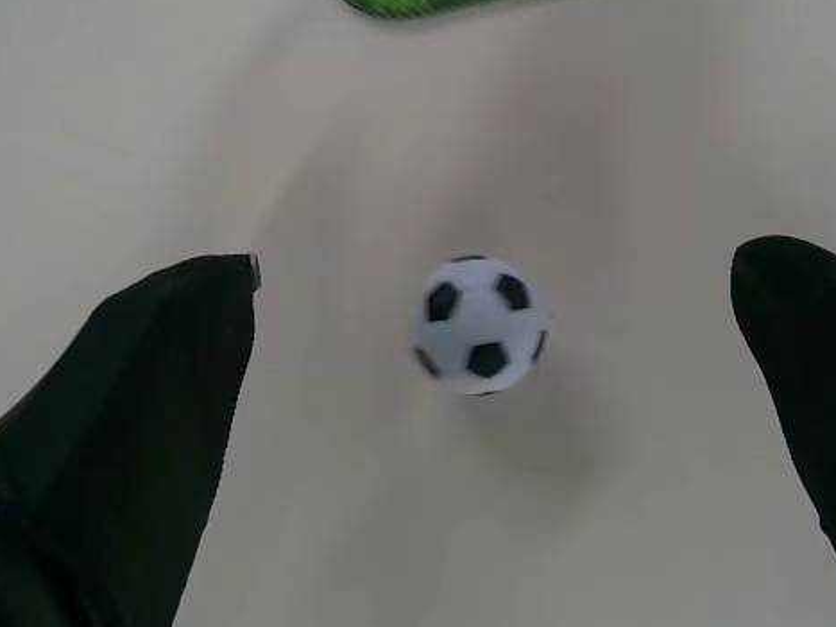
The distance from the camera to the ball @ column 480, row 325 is 11.3 cm.
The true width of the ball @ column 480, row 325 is 2.1 cm.
